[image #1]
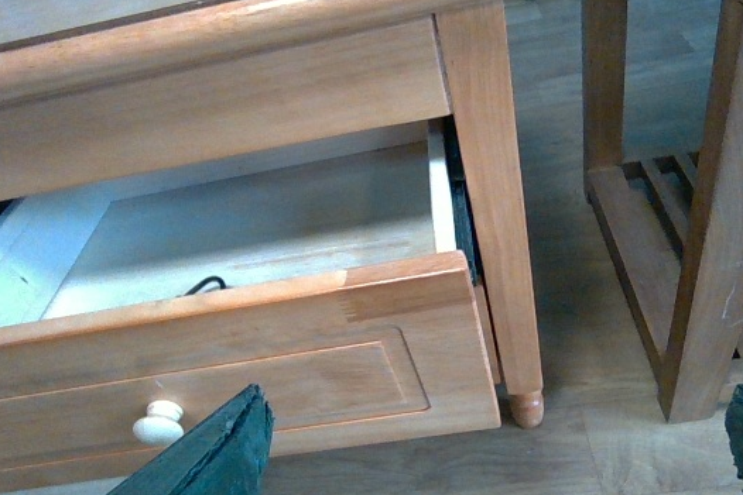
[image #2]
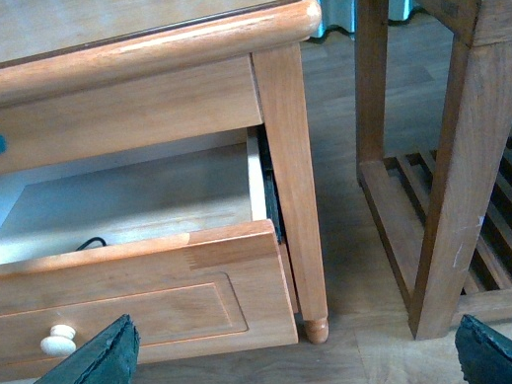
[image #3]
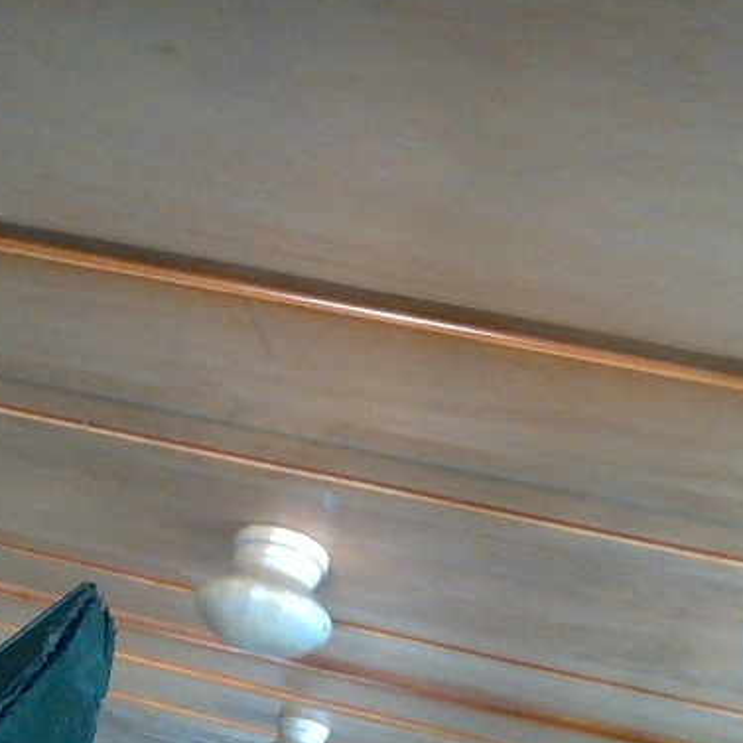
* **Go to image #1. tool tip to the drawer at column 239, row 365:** 0.226 m
